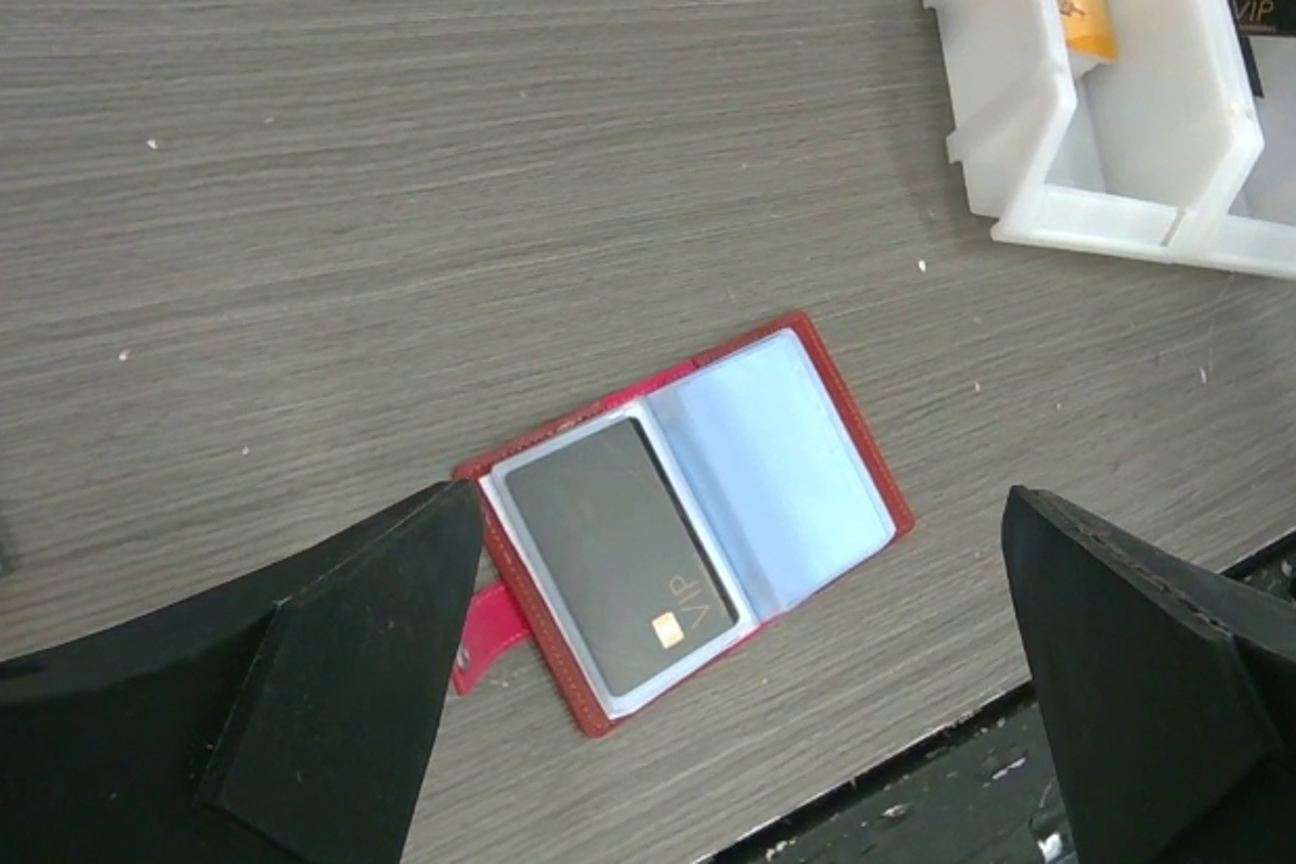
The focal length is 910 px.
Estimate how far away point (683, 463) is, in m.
0.338
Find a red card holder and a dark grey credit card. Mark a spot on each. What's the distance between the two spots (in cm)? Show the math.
Red card holder: at (511, 616), depth ≈ 30.3 cm
Dark grey credit card: at (591, 492), depth ≈ 32.0 cm
Offset across the image ≈ 4.6 cm
Depth offset = 32.0 − 30.3 = 1.7 cm
Total distance = √(offset across the image² + depth offset²) = √(4.6² + 1.7²) = 4.9 cm
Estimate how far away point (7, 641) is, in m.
0.247
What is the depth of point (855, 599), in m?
0.365
